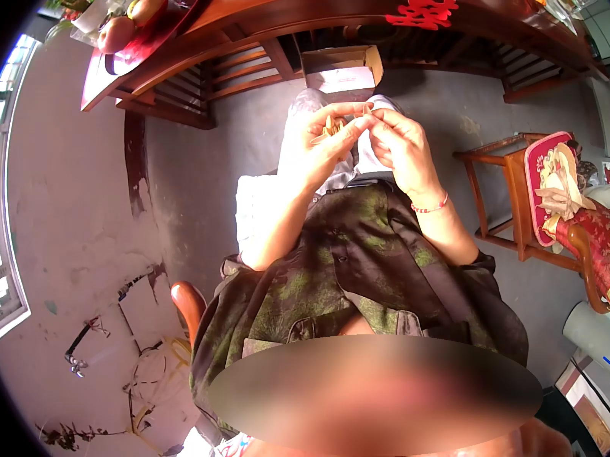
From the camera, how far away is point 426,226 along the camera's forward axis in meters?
0.309

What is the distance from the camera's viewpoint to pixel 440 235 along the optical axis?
0.291 metres

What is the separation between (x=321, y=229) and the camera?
1.272 ft

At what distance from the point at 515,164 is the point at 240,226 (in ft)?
2.934

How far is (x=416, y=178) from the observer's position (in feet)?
0.806

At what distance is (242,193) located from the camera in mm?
647

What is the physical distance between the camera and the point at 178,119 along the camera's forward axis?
904 mm

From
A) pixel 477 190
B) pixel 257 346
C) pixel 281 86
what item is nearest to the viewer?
pixel 257 346

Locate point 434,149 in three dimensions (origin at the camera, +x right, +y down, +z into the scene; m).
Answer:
(0.580, -0.364, 0.904)

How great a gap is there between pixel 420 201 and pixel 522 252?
0.695 meters

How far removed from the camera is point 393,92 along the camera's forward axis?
0.863 meters

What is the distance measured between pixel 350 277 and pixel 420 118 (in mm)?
949

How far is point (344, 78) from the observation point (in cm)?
71.6

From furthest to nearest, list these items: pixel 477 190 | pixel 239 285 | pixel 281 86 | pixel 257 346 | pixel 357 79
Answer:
pixel 281 86
pixel 477 190
pixel 357 79
pixel 239 285
pixel 257 346

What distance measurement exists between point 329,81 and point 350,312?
798 millimetres

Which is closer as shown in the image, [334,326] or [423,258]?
[334,326]

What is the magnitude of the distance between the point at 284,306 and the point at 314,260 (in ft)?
0.279

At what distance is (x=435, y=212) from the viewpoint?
270 millimetres

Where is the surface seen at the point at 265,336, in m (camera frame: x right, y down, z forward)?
(-0.044, 0.114, 0.227)

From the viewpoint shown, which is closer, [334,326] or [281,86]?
[334,326]

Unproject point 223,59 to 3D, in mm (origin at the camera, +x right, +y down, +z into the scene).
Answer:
(-440, -853, 914)

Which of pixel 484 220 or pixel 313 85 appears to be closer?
pixel 313 85

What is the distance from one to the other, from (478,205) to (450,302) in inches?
34.15
